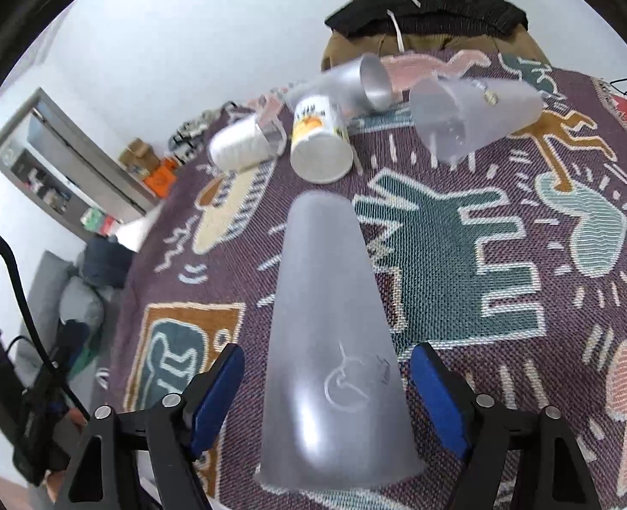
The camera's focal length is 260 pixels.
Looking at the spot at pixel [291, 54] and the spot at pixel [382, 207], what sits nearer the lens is the spot at pixel [382, 207].
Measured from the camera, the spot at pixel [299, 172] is 26.6 cm away.
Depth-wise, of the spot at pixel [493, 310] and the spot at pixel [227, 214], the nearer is the spot at pixel [493, 310].
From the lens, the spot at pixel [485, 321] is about 14.4 cm away.
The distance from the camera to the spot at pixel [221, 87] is 152.1 cm.
